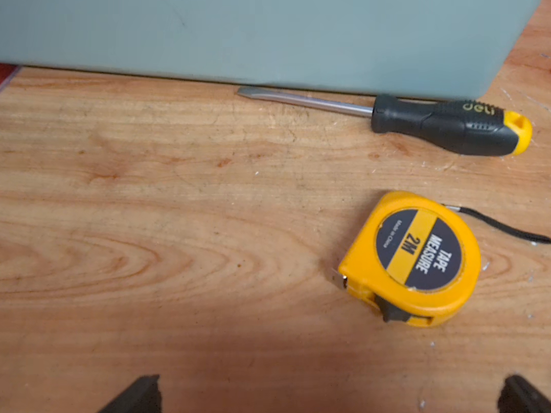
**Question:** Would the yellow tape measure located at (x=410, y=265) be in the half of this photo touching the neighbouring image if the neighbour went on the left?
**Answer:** no

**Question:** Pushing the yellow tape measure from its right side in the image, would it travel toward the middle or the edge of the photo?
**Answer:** the middle

